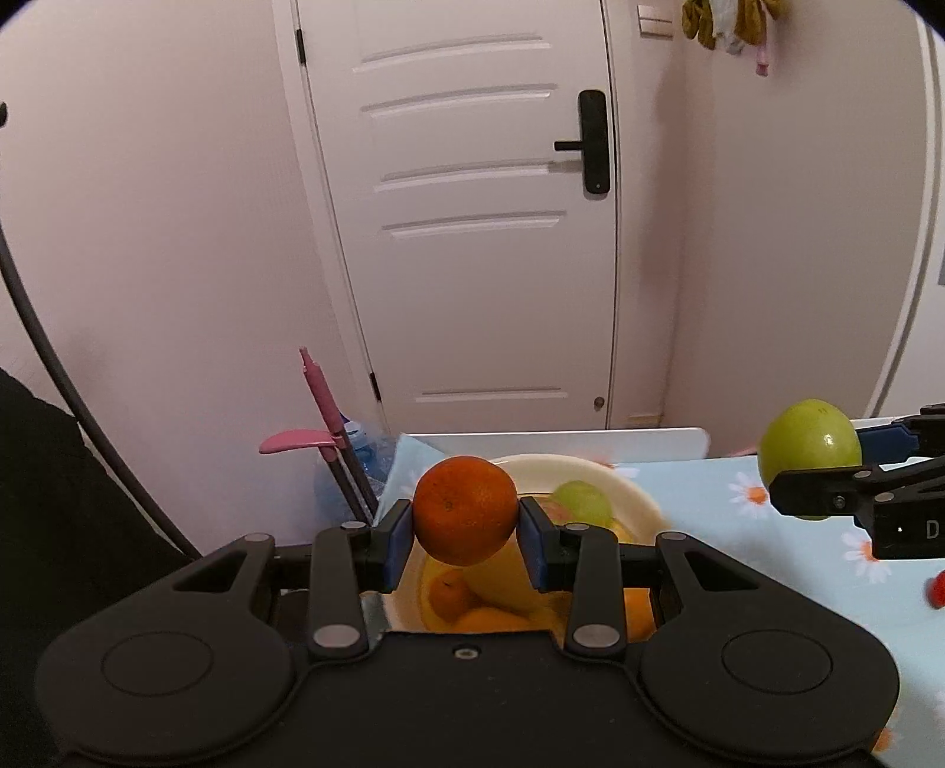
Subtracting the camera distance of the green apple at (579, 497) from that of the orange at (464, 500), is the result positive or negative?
negative

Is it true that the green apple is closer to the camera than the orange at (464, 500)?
no

